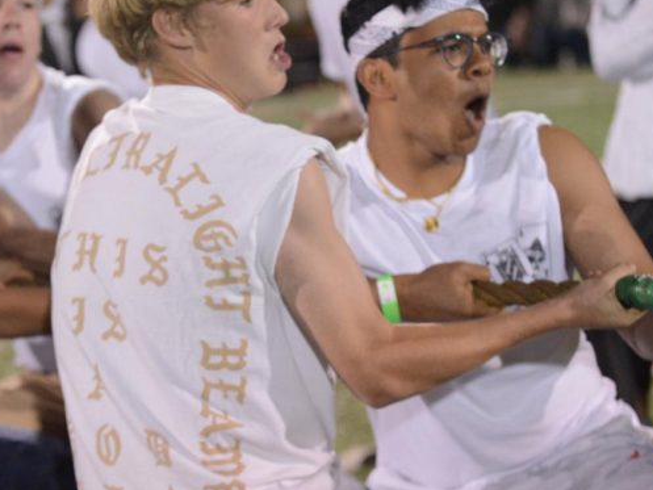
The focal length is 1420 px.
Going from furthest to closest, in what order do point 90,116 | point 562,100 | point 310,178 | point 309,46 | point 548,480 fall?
point 309,46
point 562,100
point 90,116
point 548,480
point 310,178

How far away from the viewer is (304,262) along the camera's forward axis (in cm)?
241

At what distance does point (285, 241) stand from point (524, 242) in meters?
1.01

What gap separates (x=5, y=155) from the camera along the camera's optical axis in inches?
172

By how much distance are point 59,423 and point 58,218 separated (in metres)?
0.78

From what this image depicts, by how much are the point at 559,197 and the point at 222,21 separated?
3.42 feet

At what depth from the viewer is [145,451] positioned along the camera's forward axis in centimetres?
253

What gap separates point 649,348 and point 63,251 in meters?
1.31

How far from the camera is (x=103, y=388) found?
2558mm

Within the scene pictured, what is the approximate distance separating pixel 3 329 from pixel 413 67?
1.14m

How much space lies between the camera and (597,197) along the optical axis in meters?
3.24

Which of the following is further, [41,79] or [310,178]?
[41,79]

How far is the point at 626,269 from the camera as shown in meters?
2.64

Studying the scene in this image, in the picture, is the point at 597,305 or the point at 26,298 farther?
the point at 26,298

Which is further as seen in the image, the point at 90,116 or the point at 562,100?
the point at 562,100

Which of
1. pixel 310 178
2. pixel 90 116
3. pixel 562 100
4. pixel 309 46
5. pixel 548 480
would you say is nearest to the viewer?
pixel 310 178

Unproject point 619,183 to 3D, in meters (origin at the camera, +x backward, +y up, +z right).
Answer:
(-4.90, 0.21, 1.00)

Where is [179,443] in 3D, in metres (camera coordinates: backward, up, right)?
(-2.49, -0.35, -0.26)

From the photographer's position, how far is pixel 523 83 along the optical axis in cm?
1872

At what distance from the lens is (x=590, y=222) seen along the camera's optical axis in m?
3.22

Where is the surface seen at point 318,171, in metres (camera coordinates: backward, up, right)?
(-2.46, 0.13, -0.01)

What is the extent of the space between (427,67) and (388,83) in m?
0.11

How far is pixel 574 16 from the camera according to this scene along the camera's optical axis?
20.1 metres
